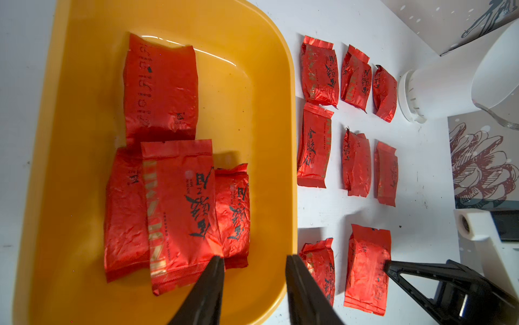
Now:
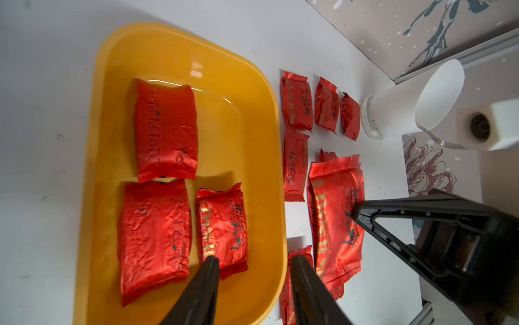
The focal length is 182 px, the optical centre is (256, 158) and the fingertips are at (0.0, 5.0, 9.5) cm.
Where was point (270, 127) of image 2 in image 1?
[285, 99]
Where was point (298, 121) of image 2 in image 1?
[320, 94]
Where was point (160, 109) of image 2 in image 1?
[154, 66]
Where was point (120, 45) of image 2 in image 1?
out of view
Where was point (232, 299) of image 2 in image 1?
[229, 293]
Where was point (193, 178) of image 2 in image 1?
[190, 149]
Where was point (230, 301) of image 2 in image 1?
[226, 295]
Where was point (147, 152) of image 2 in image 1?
[135, 113]
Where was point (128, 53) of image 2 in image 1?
out of view
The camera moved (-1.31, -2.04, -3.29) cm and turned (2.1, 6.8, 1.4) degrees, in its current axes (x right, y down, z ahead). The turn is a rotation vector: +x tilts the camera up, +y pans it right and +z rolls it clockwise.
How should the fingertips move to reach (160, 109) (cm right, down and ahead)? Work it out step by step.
In image 1: (154, 66)
Lens distortion: small
Corrected for the turn = (154, 66) rotated by (-2.1, -6.8, -1.4) degrees = (123, 70)
Parallax in y = 70 - 109 = -39 px
Pixels from centre = 70 - 158 = -88 px
Depth = (focal length × move down - pixels from centre × move ahead) / parallax = (182 × (-2.04) - (-88) × (-3.29)) / (-39) = (-371.28 - 289.52) / (-39) = -660.8 / (-39) = 16.9 cm
Right of the camera ≈ -8.9 cm
Down from the camera ≈ -4.3 cm
Offset = (right, down, depth) - fingertips = (-8.9, -4.3, 16.9) - (0.0, 5.0, 9.5) = (-8.9, -9.3, 7.4) cm
Between the fingers? no
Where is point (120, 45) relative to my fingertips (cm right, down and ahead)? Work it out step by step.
In image 1: out of view, so can't triangulate
Estimated depth ≈ 13.4 cm
Right of the camera ≈ -10.1 cm
Down from the camera ≈ -7.9 cm
Offset = (right, down, depth) - fingertips = (-10.1, -7.9, 13.4) - (0.0, 5.0, 9.5) = (-10.1, -12.9, 3.9) cm
Between the fingers? no
